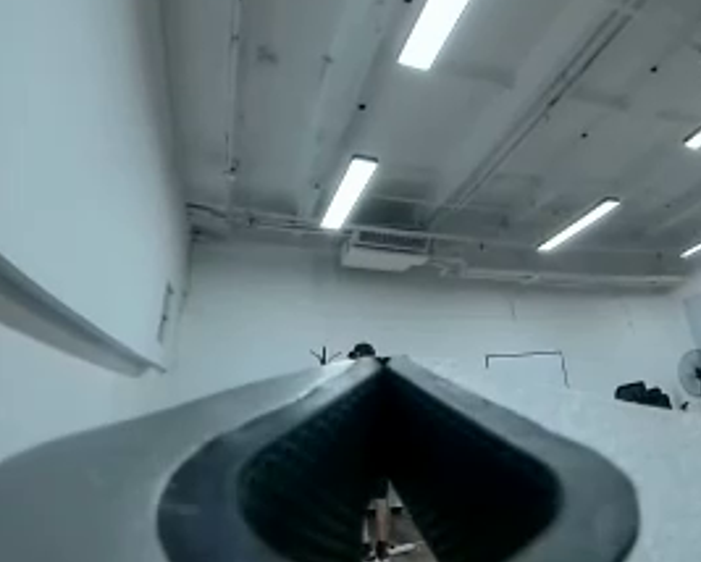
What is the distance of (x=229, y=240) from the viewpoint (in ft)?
16.168

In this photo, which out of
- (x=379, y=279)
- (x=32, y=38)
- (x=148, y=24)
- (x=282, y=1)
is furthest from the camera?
(x=379, y=279)

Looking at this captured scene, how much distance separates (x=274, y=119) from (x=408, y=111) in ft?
3.811

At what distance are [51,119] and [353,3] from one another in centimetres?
184.1

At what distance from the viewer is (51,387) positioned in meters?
1.786

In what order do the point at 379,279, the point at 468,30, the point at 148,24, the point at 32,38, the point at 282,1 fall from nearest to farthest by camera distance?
the point at 32,38 → the point at 148,24 → the point at 282,1 → the point at 468,30 → the point at 379,279

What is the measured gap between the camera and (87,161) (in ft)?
5.102

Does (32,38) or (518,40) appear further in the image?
(518,40)

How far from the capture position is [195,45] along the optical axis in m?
2.194

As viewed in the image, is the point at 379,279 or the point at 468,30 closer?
the point at 468,30

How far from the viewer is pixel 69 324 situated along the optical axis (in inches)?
77.06

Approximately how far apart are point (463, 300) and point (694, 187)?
158.16 inches

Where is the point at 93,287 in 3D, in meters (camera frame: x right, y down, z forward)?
(-1.304, 0.091, 1.904)

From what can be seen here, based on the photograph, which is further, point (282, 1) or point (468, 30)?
point (468, 30)

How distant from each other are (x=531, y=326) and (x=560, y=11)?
4.521m

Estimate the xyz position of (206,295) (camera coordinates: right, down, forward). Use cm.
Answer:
(-169.0, 21.2, 469.4)

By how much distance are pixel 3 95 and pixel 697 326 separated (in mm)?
9112

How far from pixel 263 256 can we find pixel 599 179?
175.19 inches

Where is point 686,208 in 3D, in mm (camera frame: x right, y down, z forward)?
(5614, -875, 5400)

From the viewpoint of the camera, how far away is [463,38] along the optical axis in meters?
2.414

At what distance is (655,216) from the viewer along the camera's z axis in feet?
18.419

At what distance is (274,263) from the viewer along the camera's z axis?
5001mm

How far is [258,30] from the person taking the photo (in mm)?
2238
